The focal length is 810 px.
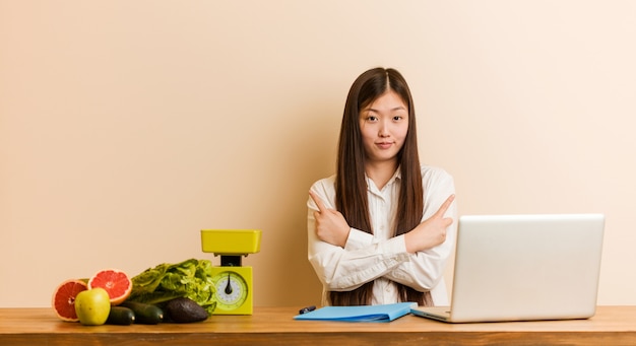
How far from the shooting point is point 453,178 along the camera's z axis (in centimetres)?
354

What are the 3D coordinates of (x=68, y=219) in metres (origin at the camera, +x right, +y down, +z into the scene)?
(-1.06, 0.20, 3.46)

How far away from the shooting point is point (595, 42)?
3.57 metres

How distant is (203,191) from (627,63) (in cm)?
194

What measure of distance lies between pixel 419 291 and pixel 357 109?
74cm

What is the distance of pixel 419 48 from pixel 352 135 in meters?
0.62

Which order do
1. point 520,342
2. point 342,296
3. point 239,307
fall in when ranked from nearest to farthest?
point 520,342 < point 239,307 < point 342,296

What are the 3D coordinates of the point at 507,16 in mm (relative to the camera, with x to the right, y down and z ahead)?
(827, -683, 3543)

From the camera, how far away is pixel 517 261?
2061mm

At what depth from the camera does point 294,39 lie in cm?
348

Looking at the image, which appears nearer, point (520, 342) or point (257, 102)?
point (520, 342)

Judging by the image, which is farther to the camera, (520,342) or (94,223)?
(94,223)

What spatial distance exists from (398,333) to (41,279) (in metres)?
2.04

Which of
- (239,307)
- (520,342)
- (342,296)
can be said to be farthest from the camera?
(342,296)

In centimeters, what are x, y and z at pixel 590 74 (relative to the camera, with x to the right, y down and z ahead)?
(120, -43, 356)

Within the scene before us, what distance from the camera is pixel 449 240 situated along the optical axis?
2963mm

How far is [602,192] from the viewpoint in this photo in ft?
11.7

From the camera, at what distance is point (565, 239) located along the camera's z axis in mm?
2080

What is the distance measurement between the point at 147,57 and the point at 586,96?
6.28 feet

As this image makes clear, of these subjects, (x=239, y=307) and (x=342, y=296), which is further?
(x=342, y=296)

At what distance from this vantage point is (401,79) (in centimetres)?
318

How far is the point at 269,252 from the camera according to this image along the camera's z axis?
3514 mm

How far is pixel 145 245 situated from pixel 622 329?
6.84 feet
